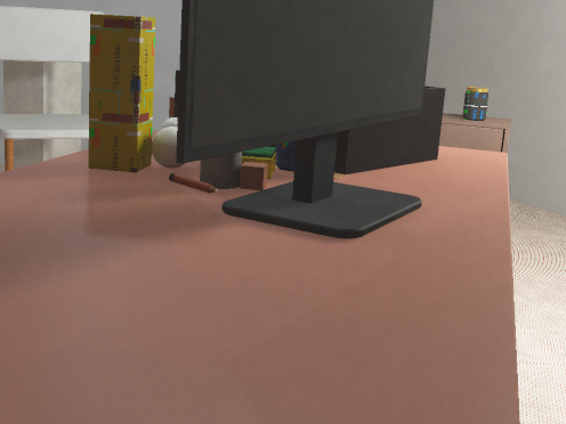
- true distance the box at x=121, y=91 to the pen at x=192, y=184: 17 cm.
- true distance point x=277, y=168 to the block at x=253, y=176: 17 cm.
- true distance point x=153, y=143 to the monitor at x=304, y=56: 35 cm.
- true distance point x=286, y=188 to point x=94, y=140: 28 cm.
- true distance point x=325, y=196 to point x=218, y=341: 43 cm.
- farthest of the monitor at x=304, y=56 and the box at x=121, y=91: The box.
